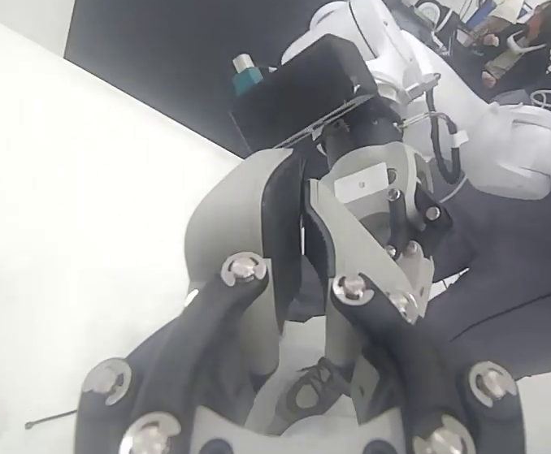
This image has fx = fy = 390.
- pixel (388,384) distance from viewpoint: 3.0 inches
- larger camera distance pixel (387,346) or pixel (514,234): Pixel (514,234)
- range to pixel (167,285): 18.6 inches
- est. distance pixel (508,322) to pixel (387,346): 24.8 inches
